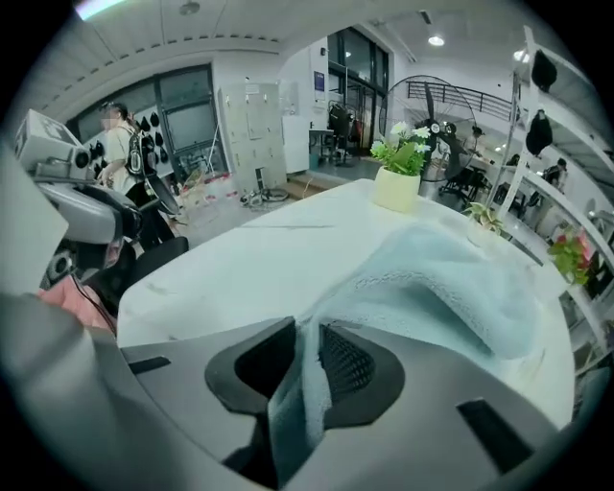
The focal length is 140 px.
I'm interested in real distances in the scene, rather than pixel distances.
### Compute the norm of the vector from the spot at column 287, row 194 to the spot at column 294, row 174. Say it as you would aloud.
seven hundred ten millimetres

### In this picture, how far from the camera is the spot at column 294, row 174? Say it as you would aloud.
two thousand six hundred eighteen millimetres

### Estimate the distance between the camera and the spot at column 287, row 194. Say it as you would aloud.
two thousand two hundred nine millimetres

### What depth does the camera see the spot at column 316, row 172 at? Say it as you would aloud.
two thousand five hundred thirty-two millimetres

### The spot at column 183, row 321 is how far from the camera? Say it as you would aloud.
one hundred sixteen millimetres

